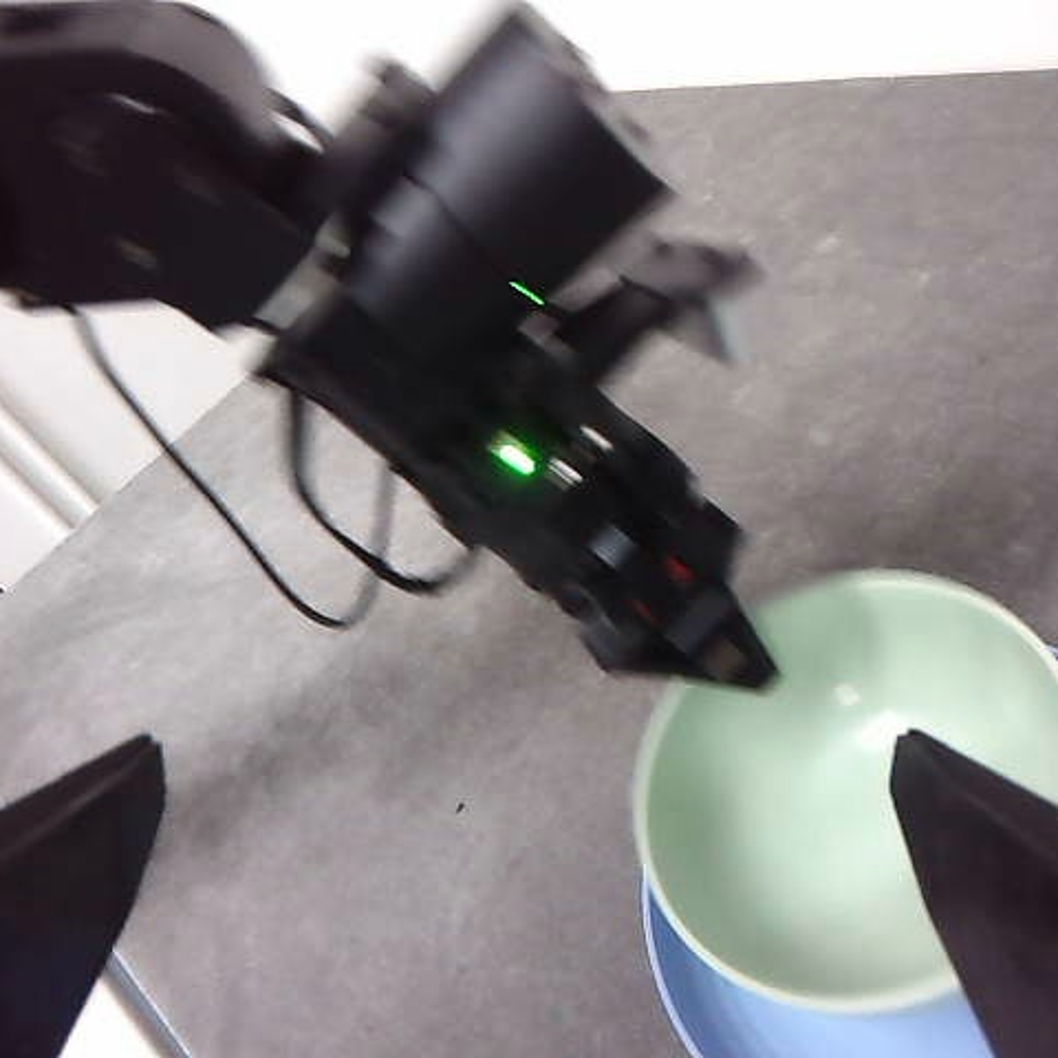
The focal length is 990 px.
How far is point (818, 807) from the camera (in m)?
0.325
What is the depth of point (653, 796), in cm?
31.4
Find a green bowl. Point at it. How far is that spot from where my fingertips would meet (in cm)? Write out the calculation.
Where the fingertips would meet: at (535, 764), depth ~ 12.3 cm
Green bowl: at (770, 849), depth ~ 32.1 cm
Ahead = object depth - fingertip depth = 32.1 - 12.3 = 19.8 cm
Right of the fingertips ~ 7.7 cm
Down from the fingertips ~ 7.5 cm
Straight-line distance = sqrt(ahead**2 + right**2 + down**2) = sqrt(19.8**2 + 7.7**2 + 7.5**2) = 22.5 cm
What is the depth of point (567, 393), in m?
0.264
